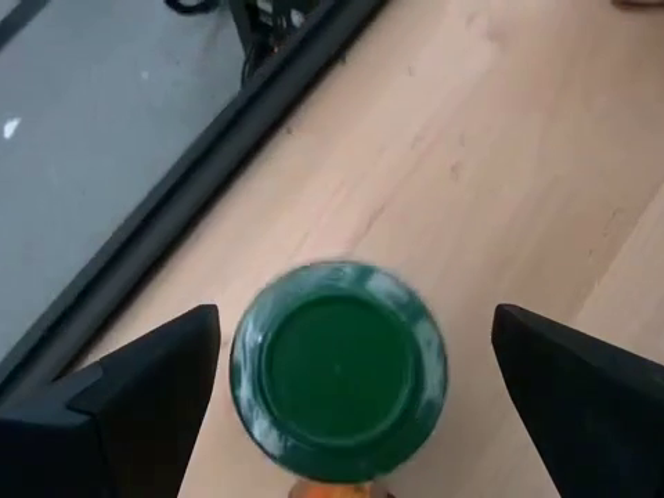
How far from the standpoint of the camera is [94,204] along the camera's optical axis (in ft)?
3.58

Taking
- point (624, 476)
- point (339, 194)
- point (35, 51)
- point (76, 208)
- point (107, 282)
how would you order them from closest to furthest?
point (624, 476)
point (107, 282)
point (339, 194)
point (76, 208)
point (35, 51)

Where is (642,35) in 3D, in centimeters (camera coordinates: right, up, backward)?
(15.3, 10.5, -22.6)

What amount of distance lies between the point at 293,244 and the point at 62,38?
1353mm

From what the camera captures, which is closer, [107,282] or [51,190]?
[107,282]

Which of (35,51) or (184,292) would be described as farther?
(35,51)

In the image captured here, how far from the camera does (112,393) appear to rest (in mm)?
62

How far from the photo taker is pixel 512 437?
0.18m

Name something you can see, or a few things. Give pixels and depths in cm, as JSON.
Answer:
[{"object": "green-lid jar", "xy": [338, 367], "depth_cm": 8.9}]

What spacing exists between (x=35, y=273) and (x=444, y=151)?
1.15 meters

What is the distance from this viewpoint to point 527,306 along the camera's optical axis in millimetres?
197

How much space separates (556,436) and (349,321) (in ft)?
0.14

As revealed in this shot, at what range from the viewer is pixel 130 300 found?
0.20m

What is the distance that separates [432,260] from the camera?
202 millimetres

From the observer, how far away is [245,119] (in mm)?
200

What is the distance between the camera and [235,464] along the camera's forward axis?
182 mm

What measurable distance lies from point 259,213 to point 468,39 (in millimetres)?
136

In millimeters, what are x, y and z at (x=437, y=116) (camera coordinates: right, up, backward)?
(50, 63, -217)
